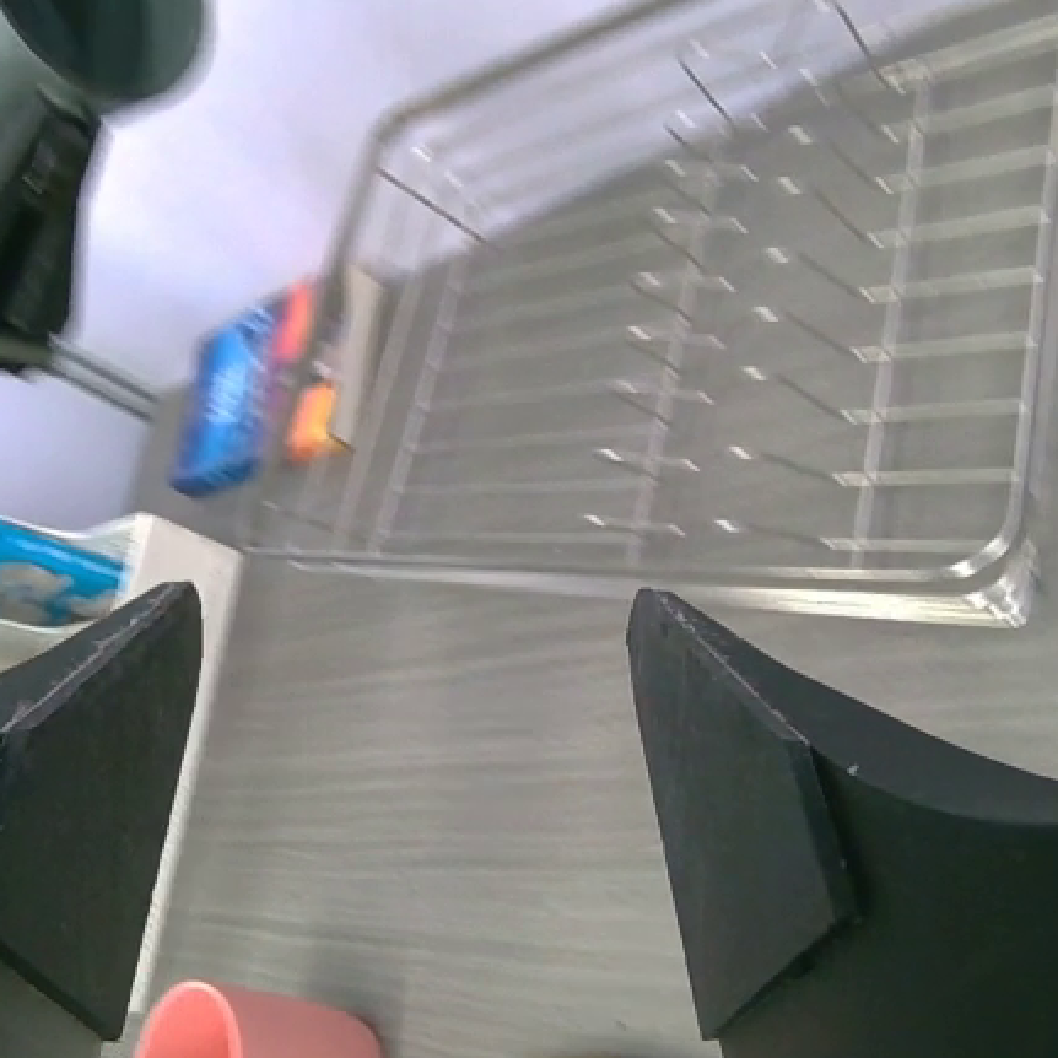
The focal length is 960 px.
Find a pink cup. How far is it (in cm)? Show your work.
Location: (204, 1042)
Opposite edges: (141, 1035), (374, 1035)
Span in the image = 374 − 141 = 233 px
True span ≈ 11.4 cm
Distance = focal length × true span / span in the image = 960 × 11.4 / 233 = 47.0 cm
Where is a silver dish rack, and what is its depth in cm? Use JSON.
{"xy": [722, 261], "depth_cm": 53.6}
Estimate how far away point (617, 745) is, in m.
0.46
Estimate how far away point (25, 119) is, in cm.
30.0
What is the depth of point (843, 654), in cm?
40.7
